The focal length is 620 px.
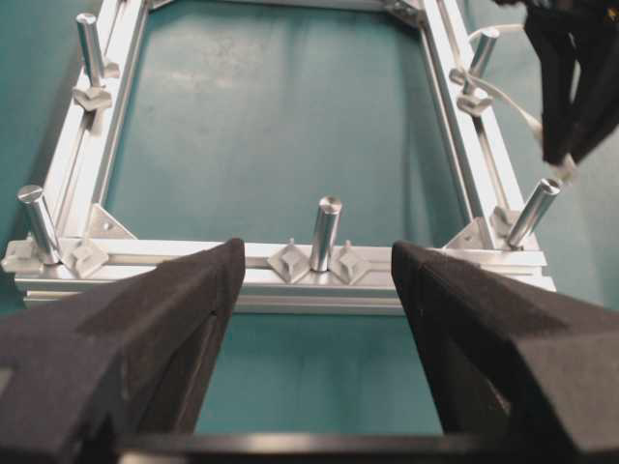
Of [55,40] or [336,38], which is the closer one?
[55,40]

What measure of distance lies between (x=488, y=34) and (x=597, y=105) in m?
0.16

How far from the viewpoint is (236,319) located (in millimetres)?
361

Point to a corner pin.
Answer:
[534, 212]

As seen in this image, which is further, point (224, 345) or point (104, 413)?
point (224, 345)

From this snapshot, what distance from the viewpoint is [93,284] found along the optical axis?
1.102 feet

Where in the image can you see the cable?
(504,97)

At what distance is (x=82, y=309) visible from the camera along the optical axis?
0.10 m

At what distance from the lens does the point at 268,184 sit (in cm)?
43.3

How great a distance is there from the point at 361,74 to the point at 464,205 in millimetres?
163

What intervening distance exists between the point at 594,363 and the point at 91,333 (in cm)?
7.3

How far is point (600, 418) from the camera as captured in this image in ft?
0.27

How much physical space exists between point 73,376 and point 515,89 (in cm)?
51.3

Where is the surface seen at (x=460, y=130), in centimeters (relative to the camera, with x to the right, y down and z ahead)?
(11.7, -7.1, 44.5)

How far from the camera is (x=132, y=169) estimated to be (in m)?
0.43

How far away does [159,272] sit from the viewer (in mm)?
126

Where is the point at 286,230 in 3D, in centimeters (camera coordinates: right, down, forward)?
(-0.8, 0.2, 40.7)

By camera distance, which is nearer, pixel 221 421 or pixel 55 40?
pixel 221 421

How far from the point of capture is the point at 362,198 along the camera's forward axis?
17.02 inches
